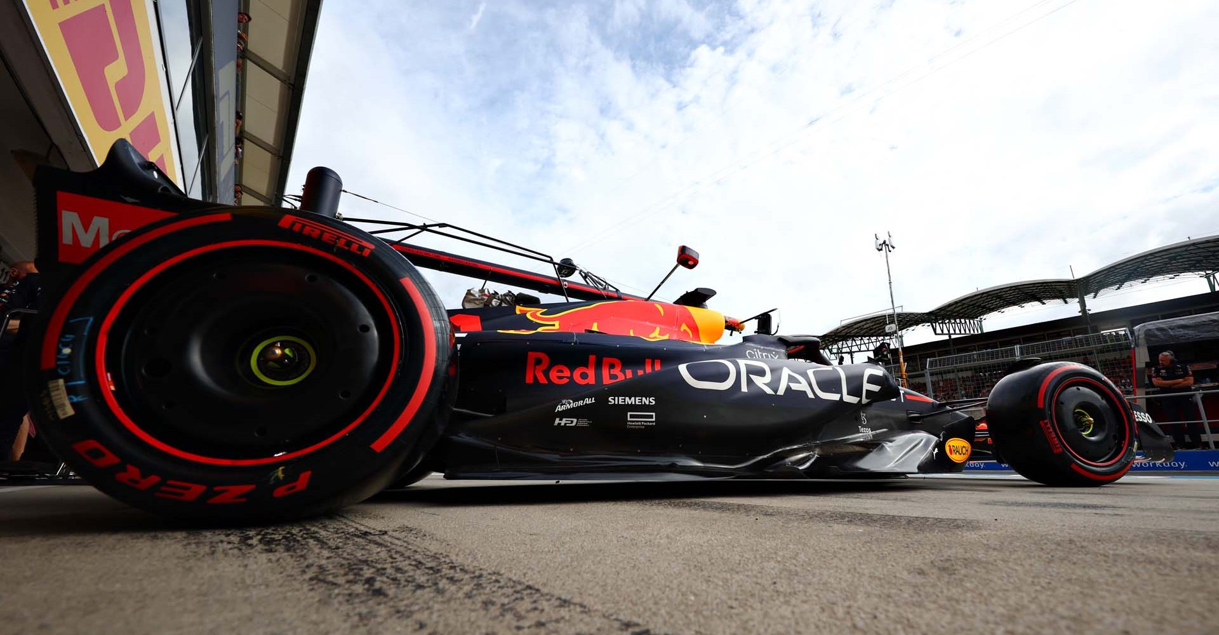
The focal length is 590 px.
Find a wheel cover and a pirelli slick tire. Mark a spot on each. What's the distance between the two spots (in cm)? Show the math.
Wheel cover: pixel (233, 362), depth: about 102.4 cm
Pirelli slick tire: pixel (243, 366), depth: about 103.0 cm
Offset across the image: about 1.5 cm
Depth offset = 103.0 - 102.4 = 0.6 cm
Total distance = sqrt(offset across the image^2 + depth offset^2) = sqrt(1.5^2 + 0.6^2) = 1.6 cm
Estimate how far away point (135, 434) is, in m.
0.93
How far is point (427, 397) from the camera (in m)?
1.05
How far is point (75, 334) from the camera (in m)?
0.94
